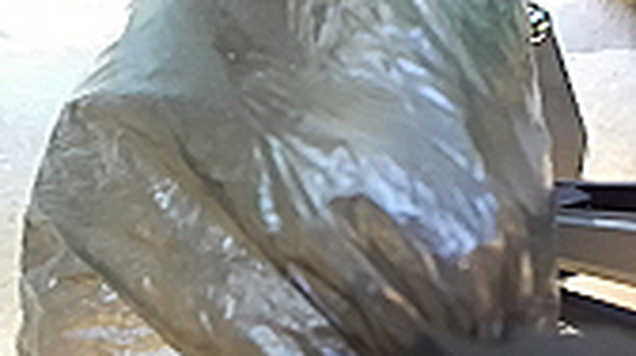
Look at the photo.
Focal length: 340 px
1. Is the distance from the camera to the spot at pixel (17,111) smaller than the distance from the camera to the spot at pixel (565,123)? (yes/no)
No.
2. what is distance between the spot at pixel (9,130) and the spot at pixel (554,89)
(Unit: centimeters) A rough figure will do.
89cm.
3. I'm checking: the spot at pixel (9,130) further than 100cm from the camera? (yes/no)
No.
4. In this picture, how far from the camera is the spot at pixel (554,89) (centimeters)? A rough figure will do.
52cm.
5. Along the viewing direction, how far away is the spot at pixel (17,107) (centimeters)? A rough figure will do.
60cm.
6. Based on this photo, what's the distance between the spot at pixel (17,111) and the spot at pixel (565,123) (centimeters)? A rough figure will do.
90cm.
